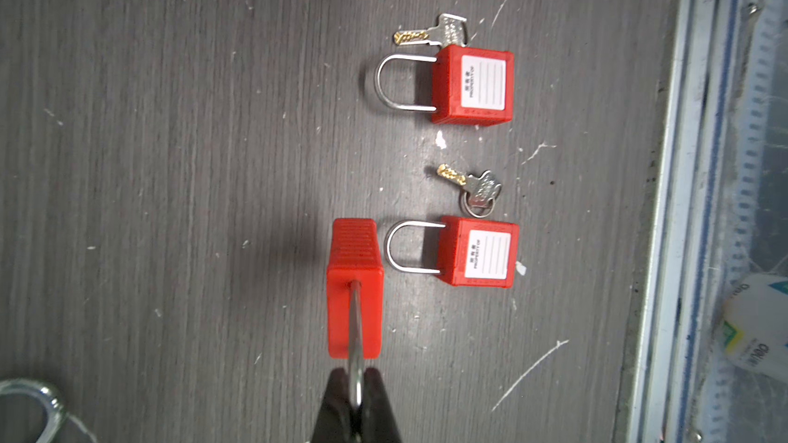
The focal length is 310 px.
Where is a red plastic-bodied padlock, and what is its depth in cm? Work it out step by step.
Position in the image: (479, 244)
Edges: (447, 282), (454, 217)
Span in pixels = √((454 - 447)² + (282 - 217)²) = 65 px
True span ≈ 3.7 cm
Distance = focal length × true span / span in pixels = 310 × 3.7 / 65 = 17.6 cm
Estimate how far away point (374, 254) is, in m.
0.120
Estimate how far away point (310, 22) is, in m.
0.173
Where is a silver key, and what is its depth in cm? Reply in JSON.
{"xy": [445, 35], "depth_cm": 19.5}
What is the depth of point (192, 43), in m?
0.158
